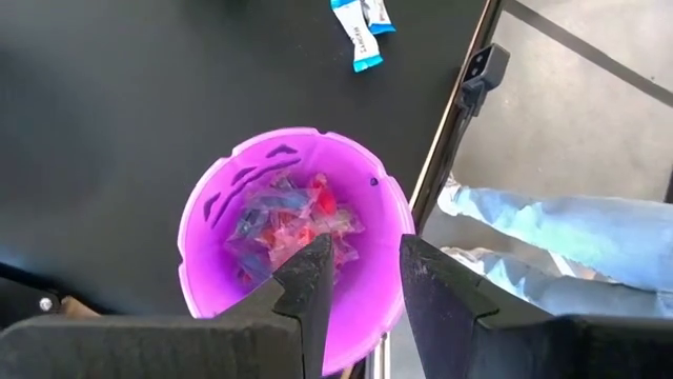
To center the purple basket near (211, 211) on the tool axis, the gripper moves 12 centimeters to the left and 6 centimeters down.
